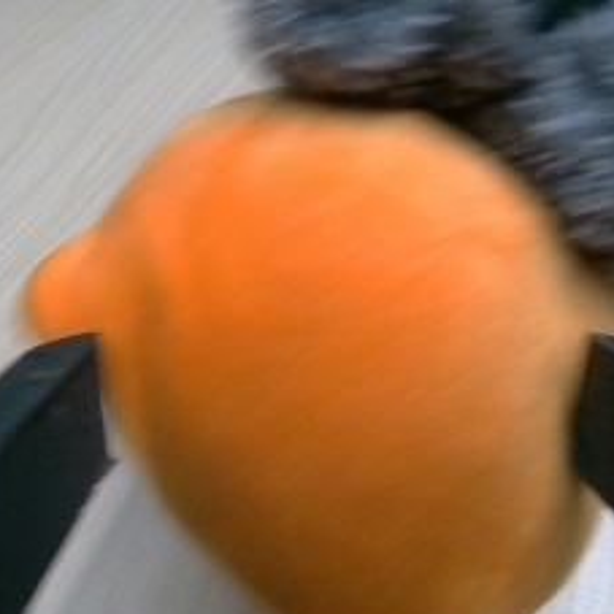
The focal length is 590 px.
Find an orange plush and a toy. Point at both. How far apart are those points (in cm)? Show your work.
Orange plush: pixel (331, 290), depth ~ 9.2 cm
Toy: pixel (547, 74), depth ~ 10.5 cm
Gap in the image plane ~ 5.6 cm
Depth gap = 10.5 - 9.2 = 1.3 cm
Distance = sqrt(gap in the image plane**2 + depth gap**2) = sqrt(5.6**2 + 1.3**2) = 5.7 cm
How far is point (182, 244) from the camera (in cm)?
9.8
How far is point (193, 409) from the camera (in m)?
0.100
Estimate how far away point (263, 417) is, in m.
0.096
